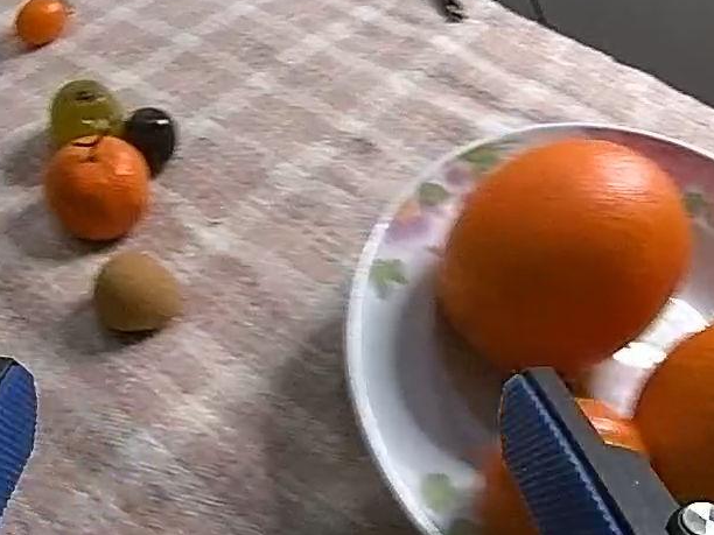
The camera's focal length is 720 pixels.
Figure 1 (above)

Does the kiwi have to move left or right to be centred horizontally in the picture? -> right
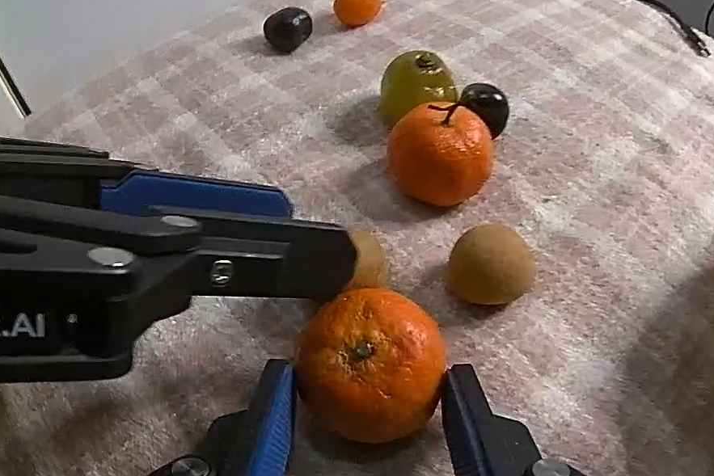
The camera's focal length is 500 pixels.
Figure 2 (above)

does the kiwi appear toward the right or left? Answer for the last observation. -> right
